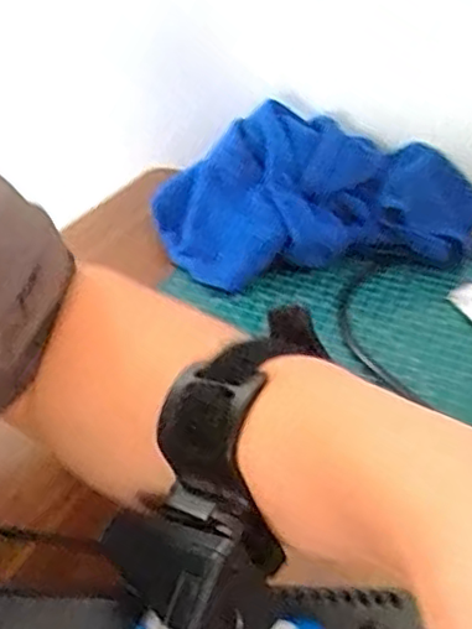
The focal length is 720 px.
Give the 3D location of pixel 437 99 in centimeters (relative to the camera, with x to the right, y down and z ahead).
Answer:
(13.4, -14.2, 48.8)

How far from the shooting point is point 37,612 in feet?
0.818

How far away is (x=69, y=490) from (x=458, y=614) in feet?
0.873

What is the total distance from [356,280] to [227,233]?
9.9cm

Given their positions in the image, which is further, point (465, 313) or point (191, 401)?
point (465, 313)

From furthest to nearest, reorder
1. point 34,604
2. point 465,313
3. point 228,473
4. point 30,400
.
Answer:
1. point 465,313
2. point 30,400
3. point 34,604
4. point 228,473

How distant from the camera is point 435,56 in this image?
1.442 feet

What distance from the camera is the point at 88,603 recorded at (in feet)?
0.830

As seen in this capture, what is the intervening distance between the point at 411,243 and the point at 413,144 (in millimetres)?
81

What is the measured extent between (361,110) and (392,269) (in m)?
0.127

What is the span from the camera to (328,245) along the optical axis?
20.38 inches

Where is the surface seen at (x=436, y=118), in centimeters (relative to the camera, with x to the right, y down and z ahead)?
(14.0, -13.6, 51.1)

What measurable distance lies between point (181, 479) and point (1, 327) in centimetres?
9.3

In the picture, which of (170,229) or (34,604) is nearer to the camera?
(34,604)

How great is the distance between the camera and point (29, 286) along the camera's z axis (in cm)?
28.5

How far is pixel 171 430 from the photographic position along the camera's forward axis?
9.25 inches

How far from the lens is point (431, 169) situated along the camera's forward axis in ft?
1.787

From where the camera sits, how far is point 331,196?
518 millimetres

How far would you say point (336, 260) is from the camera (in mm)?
519

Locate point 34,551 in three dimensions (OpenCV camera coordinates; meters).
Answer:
(-0.085, 0.100, 0.294)

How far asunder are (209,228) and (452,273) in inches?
7.01

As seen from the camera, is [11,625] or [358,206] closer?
[11,625]

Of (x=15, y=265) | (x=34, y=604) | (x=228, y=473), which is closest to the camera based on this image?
(x=228, y=473)
